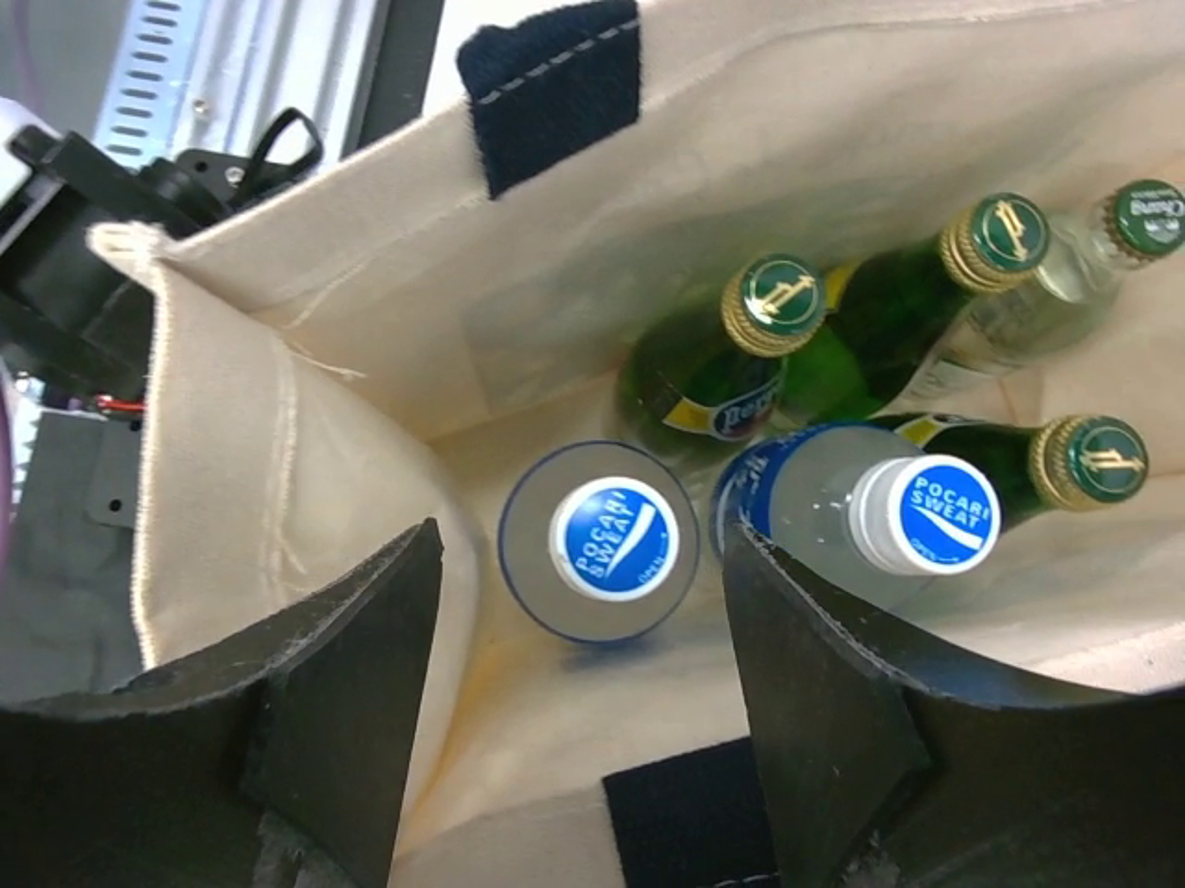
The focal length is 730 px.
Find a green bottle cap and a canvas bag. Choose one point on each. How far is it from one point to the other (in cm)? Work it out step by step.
Green bottle cap: pixel (1145, 211), depth ≈ 23.5 cm
Canvas bag: pixel (343, 407), depth ≈ 16.4 cm
Offset in the image plane ≈ 24.8 cm
Depth offset = 23.5 - 16.4 = 7.1 cm
Total distance = √(offset in the image plane² + depth offset²) = √(24.8² + 7.1²) = 25.8 cm
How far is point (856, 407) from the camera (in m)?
0.31
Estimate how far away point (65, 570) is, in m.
0.35
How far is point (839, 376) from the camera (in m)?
0.30
